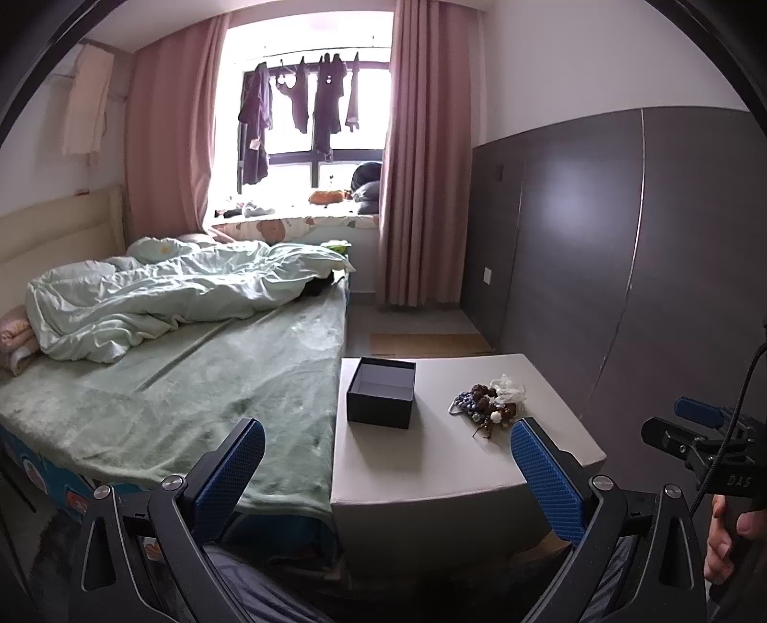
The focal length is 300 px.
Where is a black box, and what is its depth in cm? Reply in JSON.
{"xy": [379, 397], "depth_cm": 42.7}
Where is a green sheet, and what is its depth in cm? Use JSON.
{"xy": [139, 418], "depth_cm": 38.5}
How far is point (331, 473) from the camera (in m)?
0.364
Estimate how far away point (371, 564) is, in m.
0.427
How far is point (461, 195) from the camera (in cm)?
172.3
